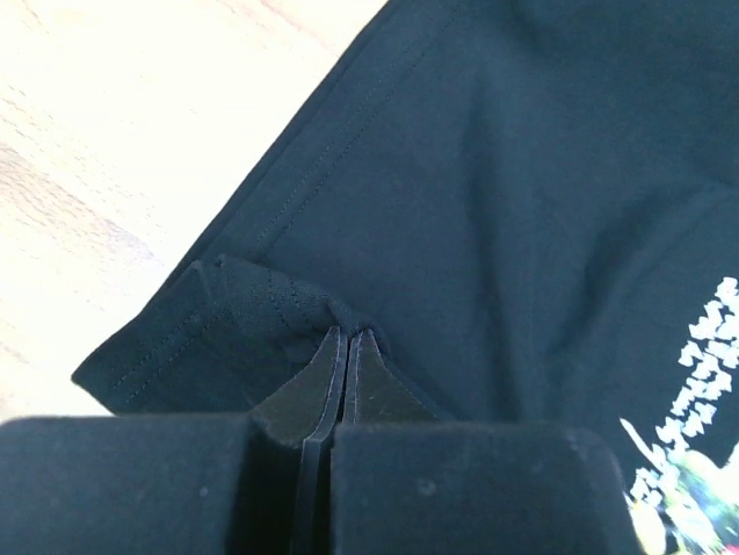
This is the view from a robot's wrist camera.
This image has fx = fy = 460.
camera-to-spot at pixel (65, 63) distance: 198mm
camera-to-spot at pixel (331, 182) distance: 201mm
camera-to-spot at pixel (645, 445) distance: 201mm
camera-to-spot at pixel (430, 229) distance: 202mm
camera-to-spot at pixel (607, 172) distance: 212mm
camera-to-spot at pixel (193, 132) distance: 199mm
